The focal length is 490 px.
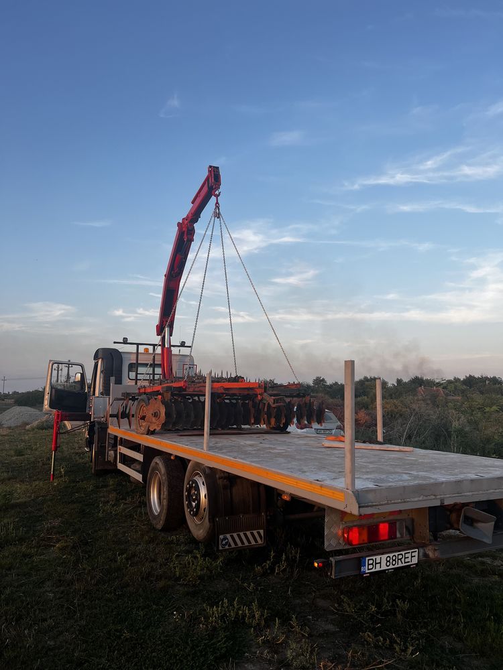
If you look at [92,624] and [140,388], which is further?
[140,388]

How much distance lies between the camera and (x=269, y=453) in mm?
4801

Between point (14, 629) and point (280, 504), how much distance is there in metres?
2.40

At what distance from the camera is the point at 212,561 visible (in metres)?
4.98

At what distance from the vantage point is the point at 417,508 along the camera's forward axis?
3227 millimetres

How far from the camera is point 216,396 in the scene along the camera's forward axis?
755 centimetres

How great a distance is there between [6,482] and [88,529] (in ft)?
13.2

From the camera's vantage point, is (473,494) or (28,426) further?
(28,426)

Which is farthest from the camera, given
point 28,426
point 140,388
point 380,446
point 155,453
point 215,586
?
point 28,426

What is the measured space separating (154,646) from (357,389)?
19.6 m

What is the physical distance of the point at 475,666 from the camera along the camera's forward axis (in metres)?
3.20

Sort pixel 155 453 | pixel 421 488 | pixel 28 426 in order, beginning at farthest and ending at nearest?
1. pixel 28 426
2. pixel 155 453
3. pixel 421 488

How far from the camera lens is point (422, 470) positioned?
149 inches

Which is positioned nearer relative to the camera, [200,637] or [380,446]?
[200,637]

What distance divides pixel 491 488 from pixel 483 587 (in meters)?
1.60

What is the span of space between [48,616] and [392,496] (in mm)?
2897

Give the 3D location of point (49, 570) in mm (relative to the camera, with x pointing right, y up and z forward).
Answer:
(-2000, -2340, 4820)

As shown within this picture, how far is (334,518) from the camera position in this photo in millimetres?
3260

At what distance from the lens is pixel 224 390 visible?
7180mm

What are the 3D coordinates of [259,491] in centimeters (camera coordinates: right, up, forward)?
(8, -153, 474)

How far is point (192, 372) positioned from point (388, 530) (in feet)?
28.7

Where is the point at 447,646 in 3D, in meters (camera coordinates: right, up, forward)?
(1.40, -2.22, 3.46)

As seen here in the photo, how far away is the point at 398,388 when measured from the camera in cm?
2141
